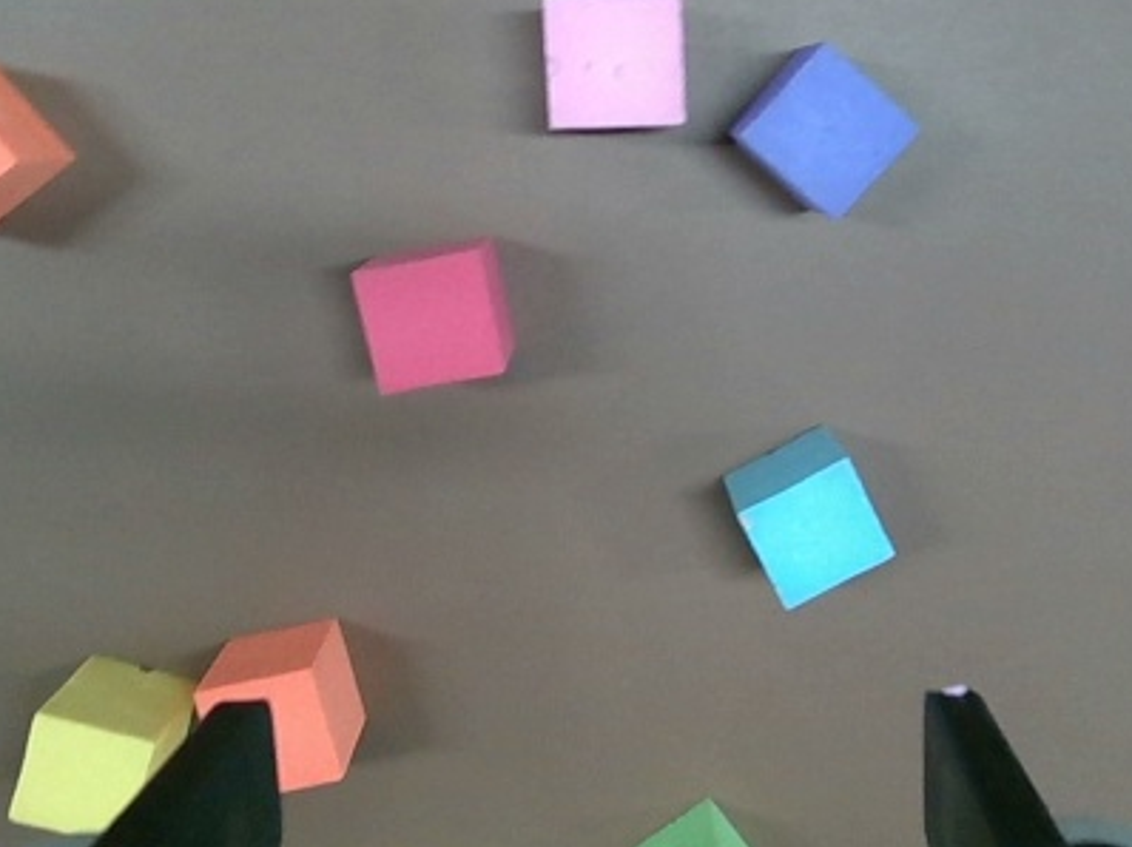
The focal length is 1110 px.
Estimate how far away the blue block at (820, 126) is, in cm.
51.6
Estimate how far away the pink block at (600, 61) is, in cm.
49.4
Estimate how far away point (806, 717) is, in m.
0.618
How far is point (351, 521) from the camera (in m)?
0.583
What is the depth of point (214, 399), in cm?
56.7
